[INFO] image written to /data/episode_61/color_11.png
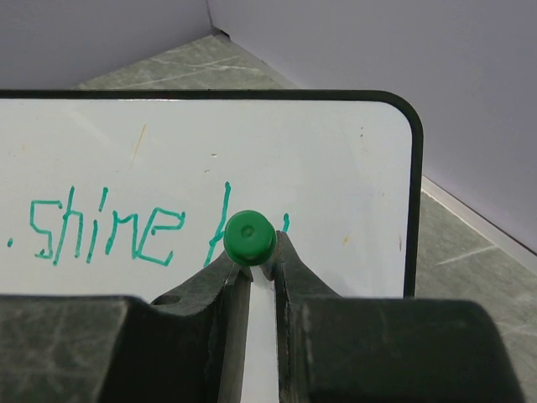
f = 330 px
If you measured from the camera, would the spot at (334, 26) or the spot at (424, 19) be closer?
spot at (424, 19)
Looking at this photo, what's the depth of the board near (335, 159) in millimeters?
183
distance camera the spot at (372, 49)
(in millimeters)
391
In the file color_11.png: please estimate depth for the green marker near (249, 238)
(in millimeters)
93
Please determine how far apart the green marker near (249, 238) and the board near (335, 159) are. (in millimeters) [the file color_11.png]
104
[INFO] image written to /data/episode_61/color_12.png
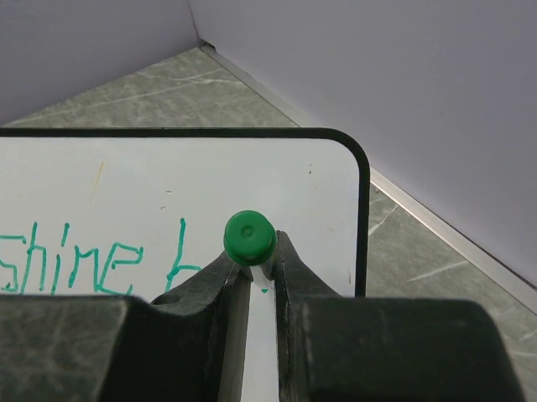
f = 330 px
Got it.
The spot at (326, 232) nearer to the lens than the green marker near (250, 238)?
No
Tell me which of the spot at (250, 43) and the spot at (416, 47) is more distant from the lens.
spot at (250, 43)
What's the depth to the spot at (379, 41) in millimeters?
337
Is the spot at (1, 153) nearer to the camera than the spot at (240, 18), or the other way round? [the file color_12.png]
spot at (1, 153)
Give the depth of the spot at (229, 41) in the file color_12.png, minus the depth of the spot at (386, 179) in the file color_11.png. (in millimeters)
434
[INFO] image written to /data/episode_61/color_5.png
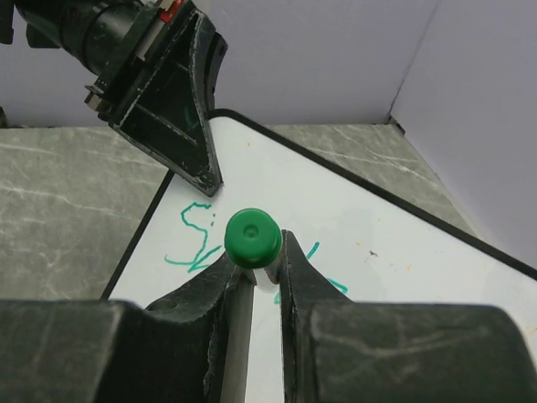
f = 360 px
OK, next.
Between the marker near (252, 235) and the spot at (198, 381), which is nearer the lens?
spot at (198, 381)
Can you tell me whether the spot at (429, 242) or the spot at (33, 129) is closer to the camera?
spot at (429, 242)
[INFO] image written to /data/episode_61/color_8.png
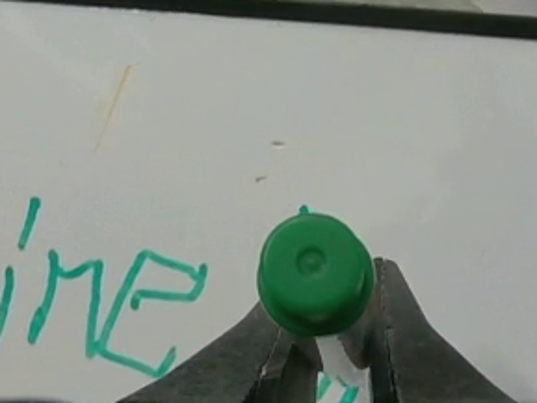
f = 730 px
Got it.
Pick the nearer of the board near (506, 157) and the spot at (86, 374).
board near (506, 157)
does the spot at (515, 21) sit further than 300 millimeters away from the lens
No
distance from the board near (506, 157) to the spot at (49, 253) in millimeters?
127
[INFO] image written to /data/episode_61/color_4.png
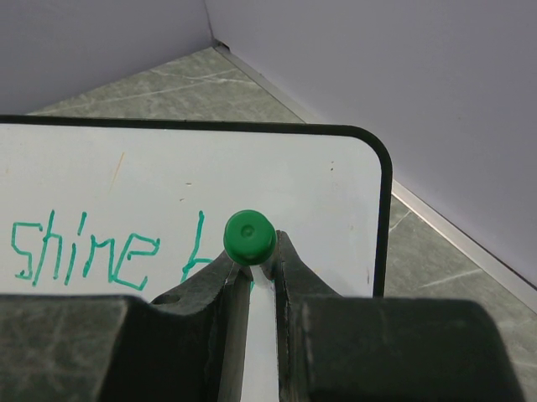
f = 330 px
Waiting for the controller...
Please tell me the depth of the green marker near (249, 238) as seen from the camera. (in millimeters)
95
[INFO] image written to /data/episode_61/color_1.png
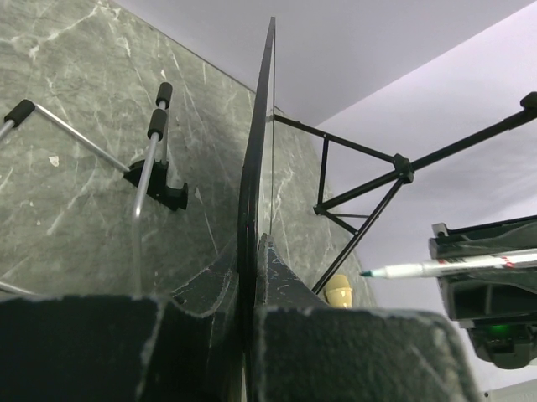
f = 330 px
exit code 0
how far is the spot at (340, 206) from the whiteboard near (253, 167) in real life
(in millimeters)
907
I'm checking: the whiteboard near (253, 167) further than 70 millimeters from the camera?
Yes
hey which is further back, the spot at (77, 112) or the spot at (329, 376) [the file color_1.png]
spot at (77, 112)
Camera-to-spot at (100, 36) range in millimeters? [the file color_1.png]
397
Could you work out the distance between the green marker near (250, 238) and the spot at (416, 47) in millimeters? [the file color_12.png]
295
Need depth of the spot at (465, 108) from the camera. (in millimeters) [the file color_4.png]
307
